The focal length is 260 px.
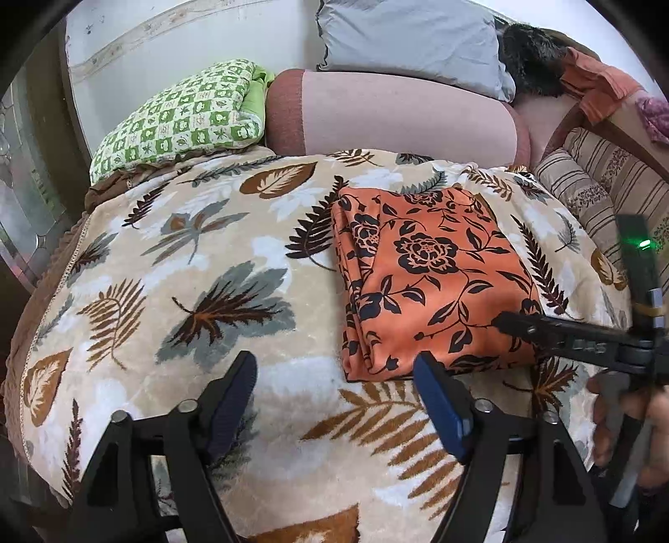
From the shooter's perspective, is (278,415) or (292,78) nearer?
(278,415)

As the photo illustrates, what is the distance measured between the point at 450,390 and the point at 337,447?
143 millimetres

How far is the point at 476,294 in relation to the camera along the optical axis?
23.1 centimetres

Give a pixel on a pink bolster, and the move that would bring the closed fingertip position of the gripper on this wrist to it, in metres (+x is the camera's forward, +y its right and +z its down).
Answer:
[397, 117], offset (0.390, 0.160, -0.457)

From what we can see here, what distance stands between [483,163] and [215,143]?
0.71 m

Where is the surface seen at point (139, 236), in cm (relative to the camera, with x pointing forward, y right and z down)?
(35.9, -34.7, -9.1)

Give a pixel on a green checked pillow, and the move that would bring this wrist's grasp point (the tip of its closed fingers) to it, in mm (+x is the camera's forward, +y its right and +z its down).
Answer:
[180, 121], offset (280, -342, -406)

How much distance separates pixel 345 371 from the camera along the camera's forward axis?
221 mm

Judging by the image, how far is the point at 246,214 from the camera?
0.39m

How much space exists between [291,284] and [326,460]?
0.19 meters

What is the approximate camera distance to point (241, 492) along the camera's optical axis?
0.494 ft

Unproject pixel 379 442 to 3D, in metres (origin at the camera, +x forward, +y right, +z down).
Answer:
(0.184, 0.039, 0.129)

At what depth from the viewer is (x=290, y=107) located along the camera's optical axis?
0.51 m

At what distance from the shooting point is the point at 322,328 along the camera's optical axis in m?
0.26

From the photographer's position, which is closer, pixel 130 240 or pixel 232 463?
pixel 232 463

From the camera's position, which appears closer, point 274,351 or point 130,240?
point 274,351

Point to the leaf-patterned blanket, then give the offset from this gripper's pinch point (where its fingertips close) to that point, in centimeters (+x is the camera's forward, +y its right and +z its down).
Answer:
(188, 267), offset (17.6, -19.5, -6.1)

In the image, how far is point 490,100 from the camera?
1.723ft

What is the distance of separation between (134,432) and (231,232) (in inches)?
13.39

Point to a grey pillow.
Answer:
[410, 37]

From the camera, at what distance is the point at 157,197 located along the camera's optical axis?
42.5 centimetres
